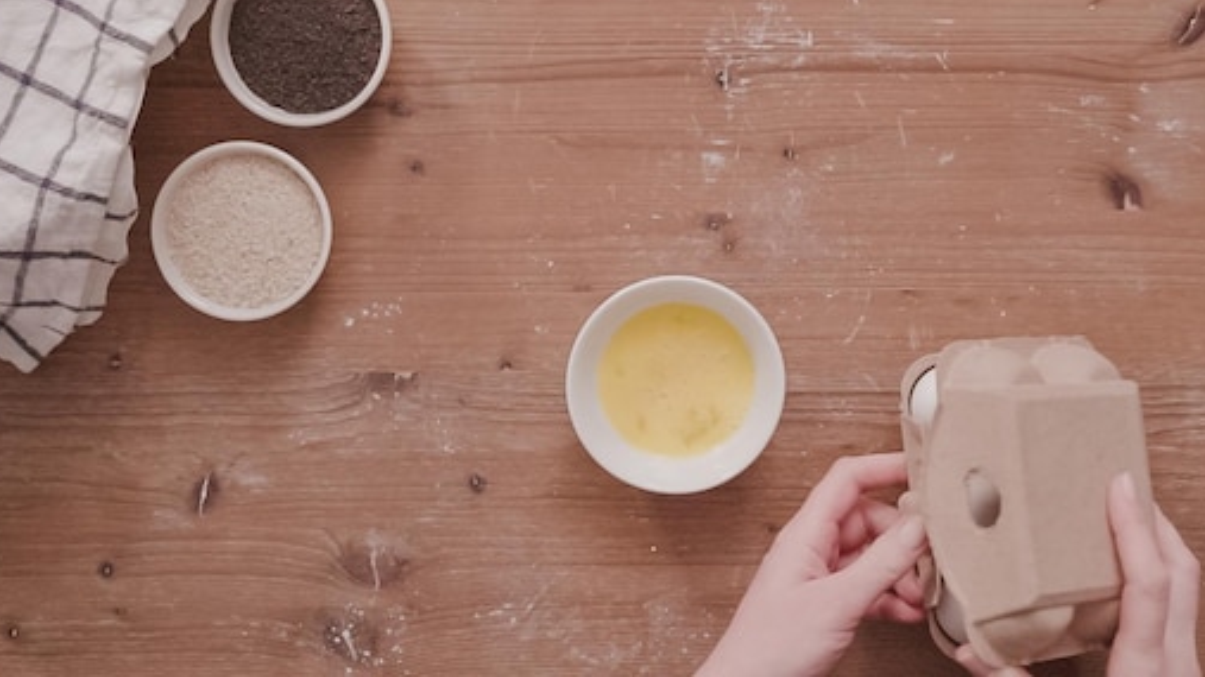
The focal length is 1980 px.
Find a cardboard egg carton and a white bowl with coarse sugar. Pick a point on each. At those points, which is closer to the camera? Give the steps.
Cardboard egg carton: pixel (1020, 492), depth ~ 87.2 cm
White bowl with coarse sugar: pixel (241, 231), depth ~ 101.3 cm
Comparison: 87.2 < 101.3
Answer: cardboard egg carton
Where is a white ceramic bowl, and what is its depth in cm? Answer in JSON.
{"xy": [661, 464], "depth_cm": 101.7}
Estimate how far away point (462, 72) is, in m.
1.045
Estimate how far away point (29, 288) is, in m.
0.968
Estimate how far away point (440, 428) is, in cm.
103.3
